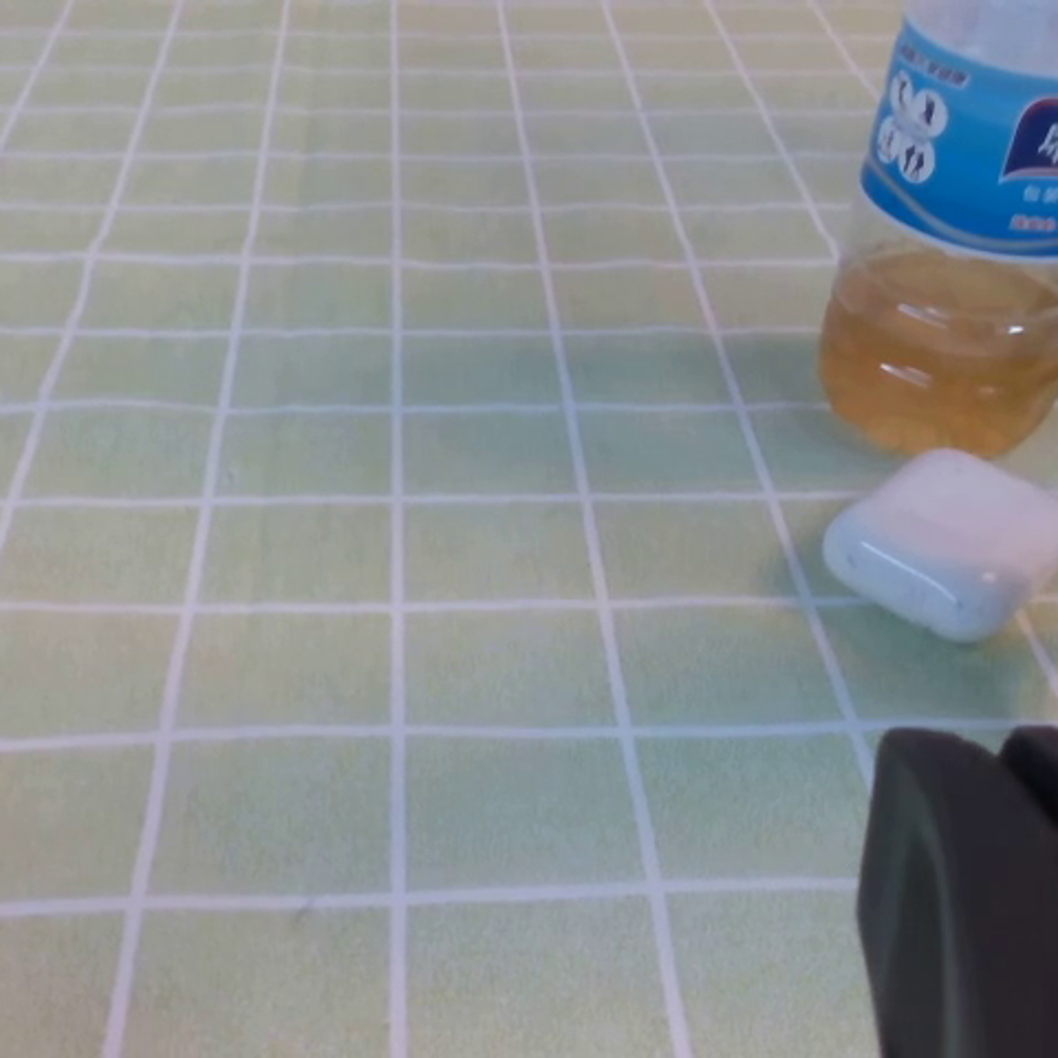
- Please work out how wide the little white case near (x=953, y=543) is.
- 4 centimeters or so.
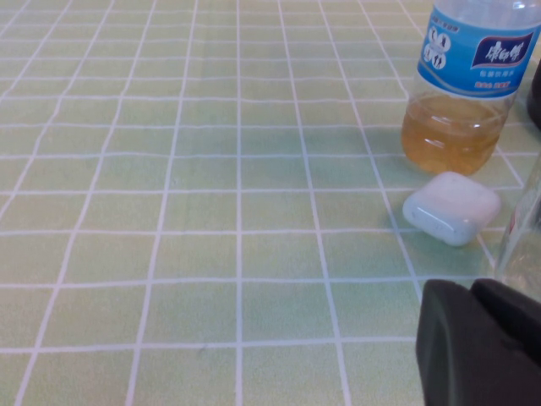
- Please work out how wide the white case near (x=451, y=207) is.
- 4 centimeters or so.
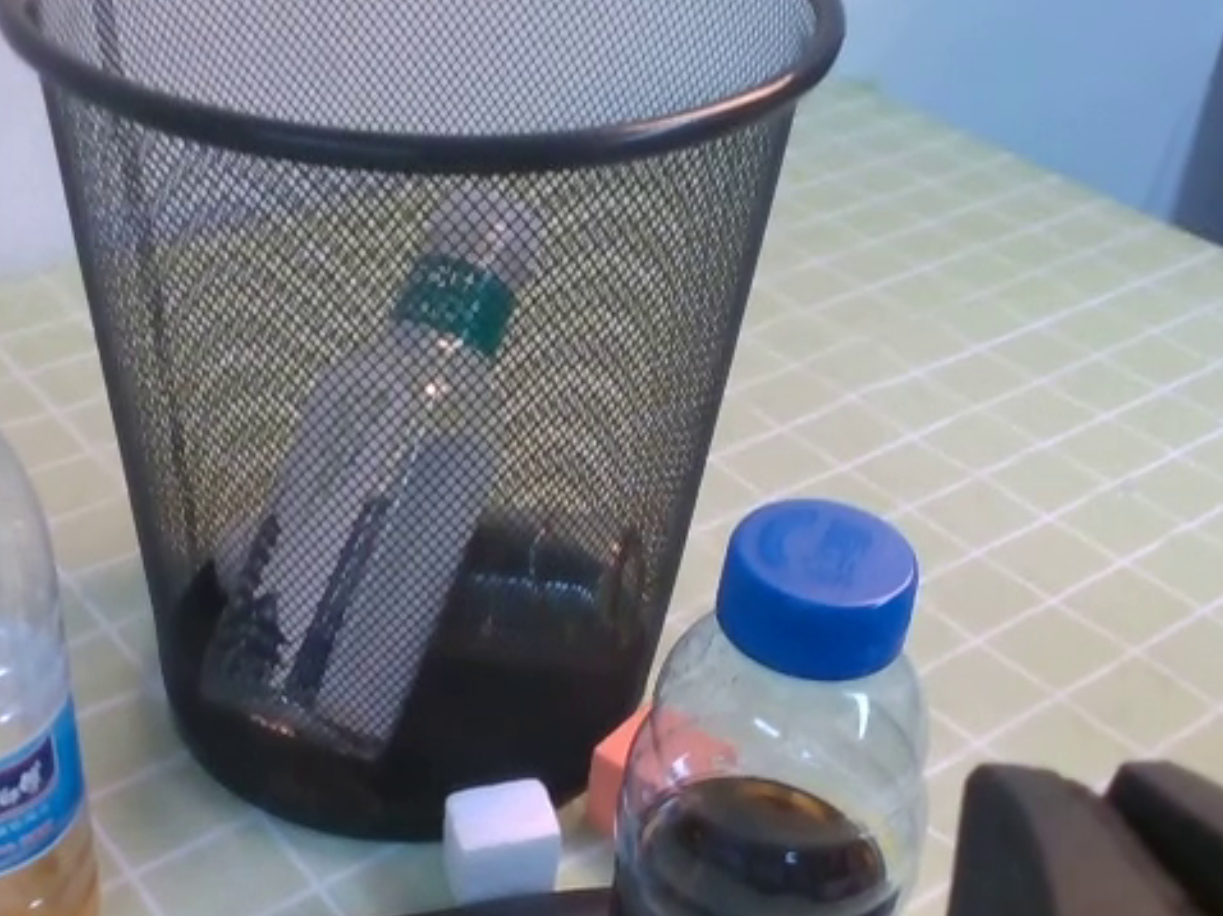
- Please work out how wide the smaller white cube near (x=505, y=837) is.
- 4 centimeters or so.
